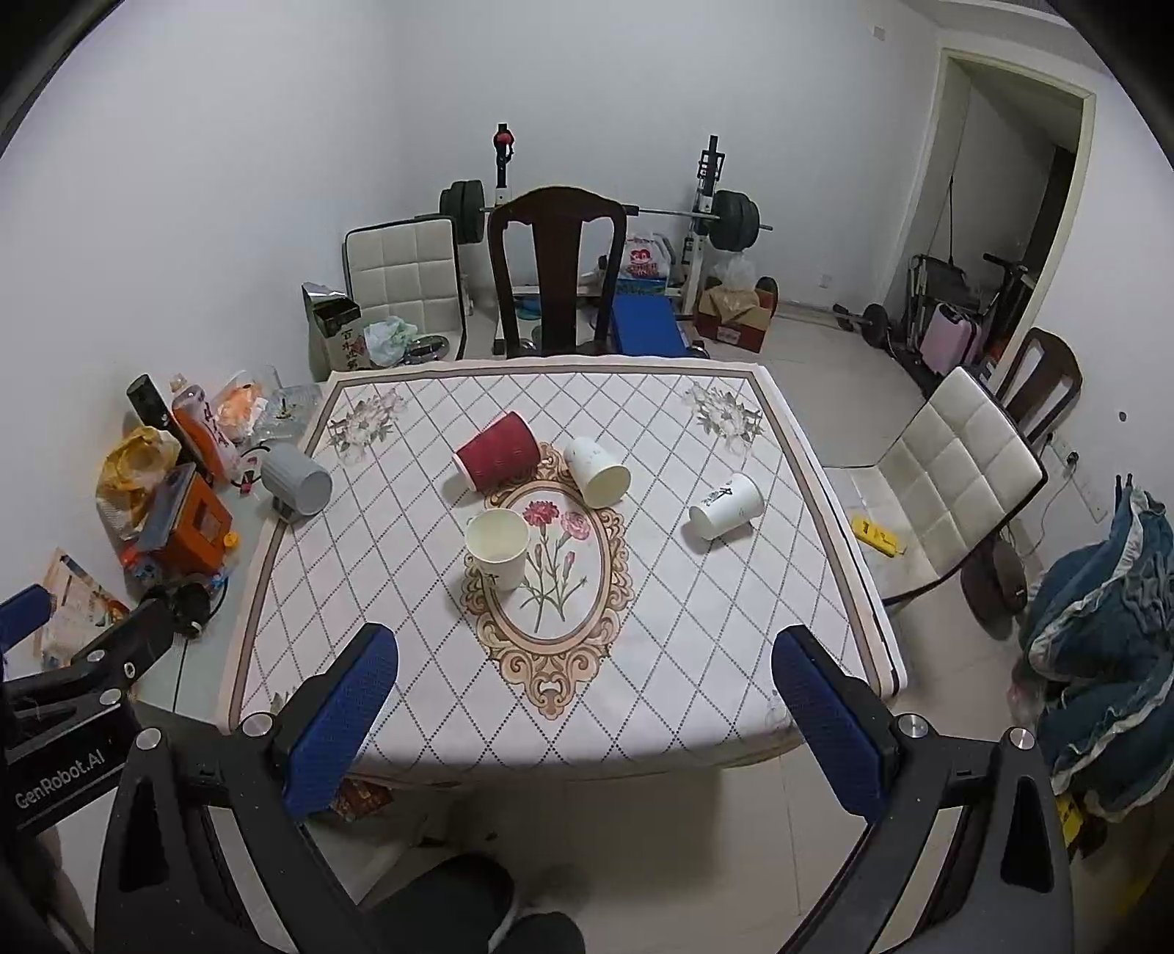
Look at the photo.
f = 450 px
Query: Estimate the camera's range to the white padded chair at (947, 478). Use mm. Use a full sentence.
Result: The white padded chair at (947, 478) is at a depth of 872 millimetres.
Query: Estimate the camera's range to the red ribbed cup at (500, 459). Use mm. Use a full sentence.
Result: The red ribbed cup at (500, 459) is at a depth of 611 millimetres.
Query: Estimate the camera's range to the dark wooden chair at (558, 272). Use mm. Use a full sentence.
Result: The dark wooden chair at (558, 272) is at a depth of 1278 millimetres.
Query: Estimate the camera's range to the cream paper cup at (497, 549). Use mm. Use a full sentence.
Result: The cream paper cup at (497, 549) is at a depth of 493 millimetres.
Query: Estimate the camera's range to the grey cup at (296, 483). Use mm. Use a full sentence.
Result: The grey cup at (296, 483) is at a depth of 549 millimetres.
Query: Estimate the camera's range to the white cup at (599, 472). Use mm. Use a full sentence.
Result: The white cup at (599, 472) is at a depth of 586 millimetres.
